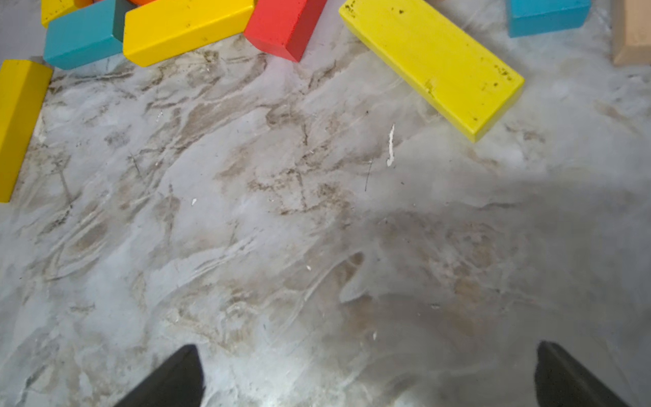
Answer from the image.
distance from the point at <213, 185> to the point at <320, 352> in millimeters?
97
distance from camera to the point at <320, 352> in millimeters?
157
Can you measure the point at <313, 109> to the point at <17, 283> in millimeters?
210
